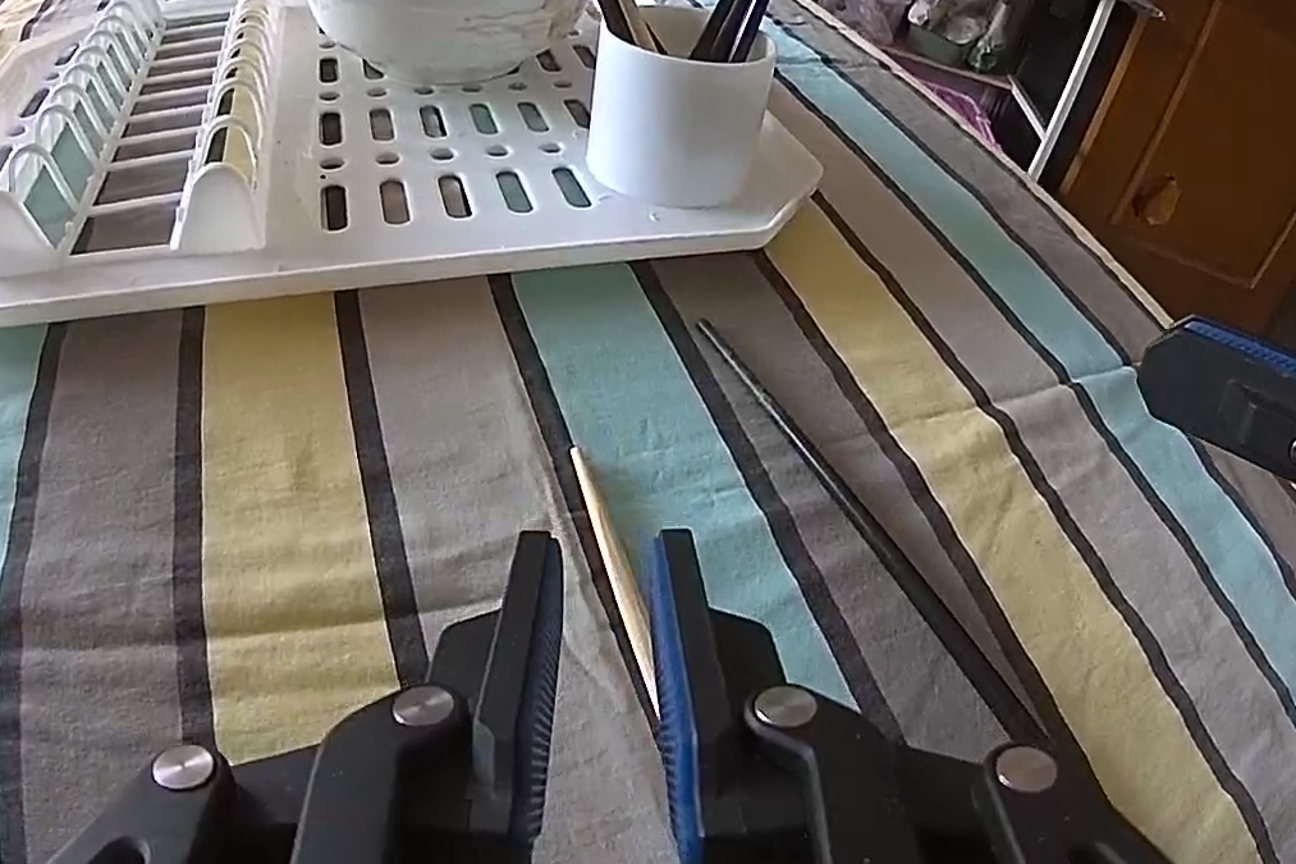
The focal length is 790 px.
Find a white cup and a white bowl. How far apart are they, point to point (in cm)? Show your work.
White cup: pixel (674, 127), depth: about 27.6 cm
White bowl: pixel (433, 18), depth: about 30.6 cm
Offset in the image plane: about 11.5 cm
Depth offset = 30.6 - 27.6 = 3.0 cm
Distance = sqrt(offset in the image plane^2 + depth offset^2) = sqrt(11.5^2 + 3.0^2) = 11.9 cm
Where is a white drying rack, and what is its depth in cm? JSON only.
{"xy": [191, 150], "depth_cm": 28.9}
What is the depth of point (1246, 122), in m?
1.23
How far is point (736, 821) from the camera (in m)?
0.07
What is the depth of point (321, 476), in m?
0.20
